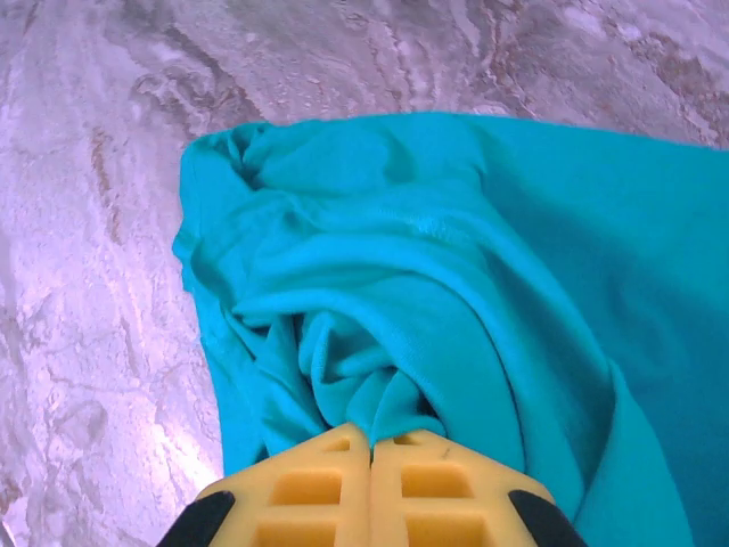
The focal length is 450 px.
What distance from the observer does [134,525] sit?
25.4 cm

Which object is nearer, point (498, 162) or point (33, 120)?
point (498, 162)

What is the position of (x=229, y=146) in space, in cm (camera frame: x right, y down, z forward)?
(-9.1, -8.5, 29.4)

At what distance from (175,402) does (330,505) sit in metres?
0.25

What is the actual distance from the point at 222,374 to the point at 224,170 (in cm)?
12.4

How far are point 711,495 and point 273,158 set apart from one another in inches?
11.38

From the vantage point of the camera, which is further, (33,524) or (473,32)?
(473,32)

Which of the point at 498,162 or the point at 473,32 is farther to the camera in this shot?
the point at 473,32

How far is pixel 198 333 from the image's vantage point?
11.32 inches

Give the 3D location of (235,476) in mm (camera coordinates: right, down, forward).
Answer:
(-20, 32, 69)

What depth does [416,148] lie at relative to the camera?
0.28 m

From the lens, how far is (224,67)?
1.216ft

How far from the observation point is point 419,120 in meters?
0.29

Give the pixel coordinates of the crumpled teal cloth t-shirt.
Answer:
(478, 239)

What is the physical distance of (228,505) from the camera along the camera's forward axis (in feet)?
0.20

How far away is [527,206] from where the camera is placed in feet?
0.84

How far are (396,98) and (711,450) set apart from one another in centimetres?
27.7

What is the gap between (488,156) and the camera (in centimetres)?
27.1
